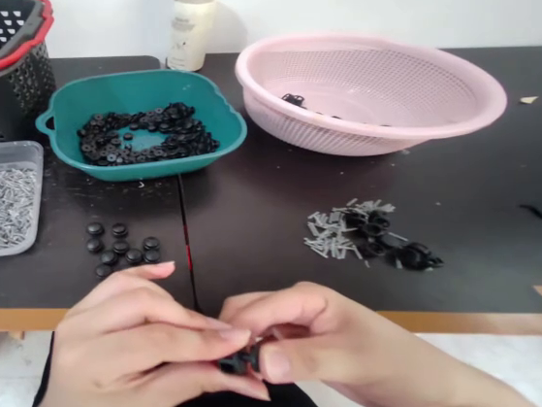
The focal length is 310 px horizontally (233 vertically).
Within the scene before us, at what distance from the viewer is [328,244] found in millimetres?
381

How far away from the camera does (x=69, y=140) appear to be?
0.31 m

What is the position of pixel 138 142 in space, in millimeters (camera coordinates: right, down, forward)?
(-163, -104, 381)

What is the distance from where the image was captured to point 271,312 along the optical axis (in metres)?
0.20

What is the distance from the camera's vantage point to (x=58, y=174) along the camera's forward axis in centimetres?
32.1

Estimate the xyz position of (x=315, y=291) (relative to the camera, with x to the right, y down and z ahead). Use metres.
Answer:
(0.020, 0.066, 0.222)

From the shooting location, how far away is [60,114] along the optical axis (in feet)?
0.97

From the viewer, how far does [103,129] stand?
0.37 m

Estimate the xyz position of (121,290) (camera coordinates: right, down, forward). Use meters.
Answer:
(-0.074, 0.062, 0.158)

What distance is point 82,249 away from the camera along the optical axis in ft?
0.95

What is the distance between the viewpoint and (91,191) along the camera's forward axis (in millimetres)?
323

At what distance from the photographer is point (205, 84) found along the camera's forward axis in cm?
37.3
